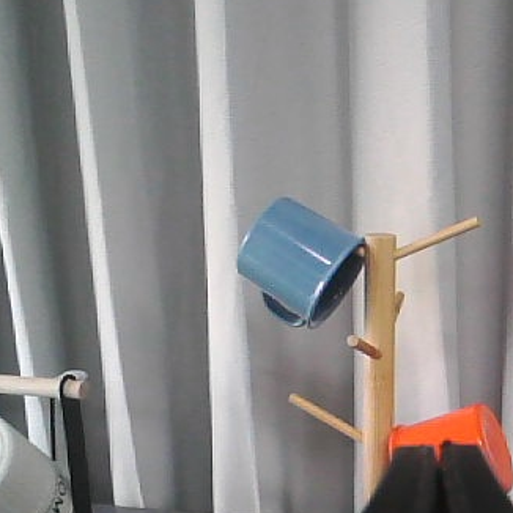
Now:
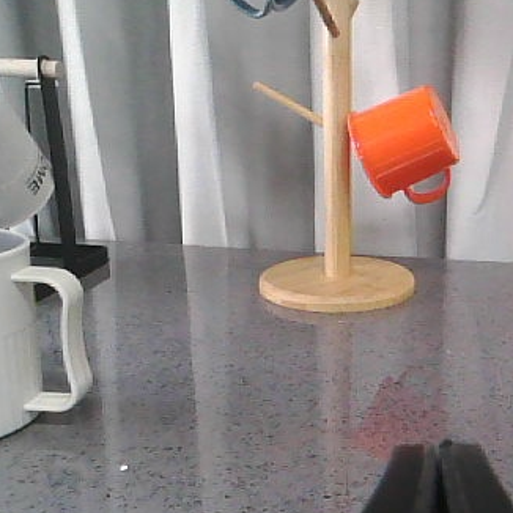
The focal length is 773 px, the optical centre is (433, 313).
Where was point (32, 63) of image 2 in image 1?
[54, 384]
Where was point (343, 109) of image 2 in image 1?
[386, 428]
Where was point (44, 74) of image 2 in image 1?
[67, 396]
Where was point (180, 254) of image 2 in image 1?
out of view
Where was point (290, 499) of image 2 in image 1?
out of view
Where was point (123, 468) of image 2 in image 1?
out of view
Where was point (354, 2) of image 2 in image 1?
[399, 298]
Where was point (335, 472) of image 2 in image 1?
out of view
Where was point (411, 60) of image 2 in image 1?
[459, 340]
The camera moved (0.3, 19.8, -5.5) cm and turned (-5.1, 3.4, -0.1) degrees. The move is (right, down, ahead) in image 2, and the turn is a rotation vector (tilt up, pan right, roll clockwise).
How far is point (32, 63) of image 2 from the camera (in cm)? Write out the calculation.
Same point in image 1: (54, 384)
Lens distortion: small
With the camera's turn undone = (54, 384) rotated by (5.1, -3.4, 0.1) degrees = (-3, 315)
Parallax in y = 315 - 63 = 252 px
Pixels from centre = 315 - 313 = 2 px
Depth = (focal length × move down - pixels from centre × move ahead) / parallax = (773 × 19.8 - 2 × (-5.5)) / 252 = (15305.4 - (-11)) / 252 = 15316.4 / 252 = 60.8 cm
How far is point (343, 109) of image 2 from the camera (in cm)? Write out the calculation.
Same point in image 1: (386, 428)
Lens distortion: small
With the camera's turn undone = (386, 428) rotated by (5.1, -3.4, 0.1) degrees = (340, 359)
Parallax in y = 359 - 109 = 250 px
Pixels from centre = 359 - 313 = 46 px
Depth = (focal length × move down - pixels from centre × move ahead) / parallax = (773 × 19.8 - 46 × (-5.5)) / 250 = (15305.4 - (-253)) / 250 = 15558.4 / 250 = 62.2 cm
